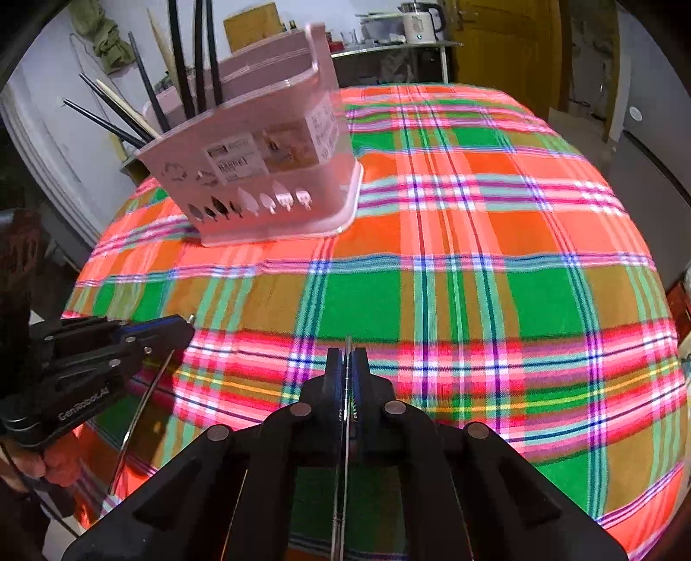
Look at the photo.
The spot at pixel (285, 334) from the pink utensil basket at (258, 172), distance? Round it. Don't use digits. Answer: Ten centimetres
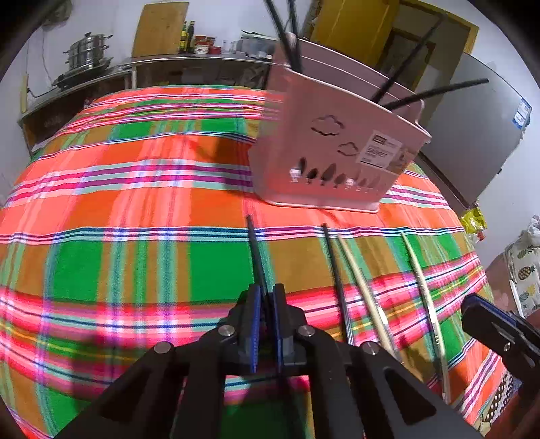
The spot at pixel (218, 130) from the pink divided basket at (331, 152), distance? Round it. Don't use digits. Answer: Fifteen centimetres
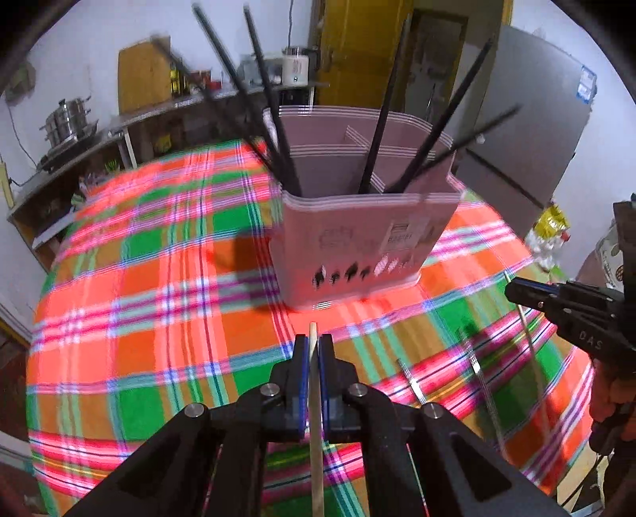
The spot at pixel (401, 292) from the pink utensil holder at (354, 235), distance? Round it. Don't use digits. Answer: Ten centimetres
